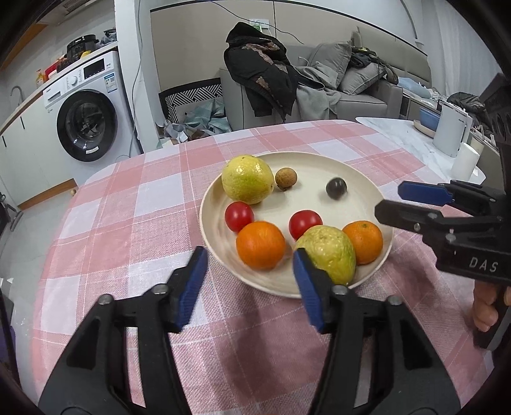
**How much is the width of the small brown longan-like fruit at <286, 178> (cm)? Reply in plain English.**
To fit around the small brown longan-like fruit at <286, 178>, the fingers should spread 2.5cm.

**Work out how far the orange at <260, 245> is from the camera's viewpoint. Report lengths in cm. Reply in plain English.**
From the lens, the orange at <260, 245> is about 14.3cm away.

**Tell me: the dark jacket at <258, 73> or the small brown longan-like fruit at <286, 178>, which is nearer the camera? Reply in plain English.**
Between the dark jacket at <258, 73> and the small brown longan-like fruit at <286, 178>, the one closer to the camera is the small brown longan-like fruit.

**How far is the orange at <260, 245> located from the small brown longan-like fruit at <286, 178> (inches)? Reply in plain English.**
The orange at <260, 245> and the small brown longan-like fruit at <286, 178> are 4.2in apart.

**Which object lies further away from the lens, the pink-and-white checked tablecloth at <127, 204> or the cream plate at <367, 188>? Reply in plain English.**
Of the pink-and-white checked tablecloth at <127, 204> and the cream plate at <367, 188>, the more remote from the camera is the pink-and-white checked tablecloth.

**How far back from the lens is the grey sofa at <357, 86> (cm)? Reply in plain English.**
Seen from the camera, the grey sofa at <357, 86> lies at a depth of 120.0cm.

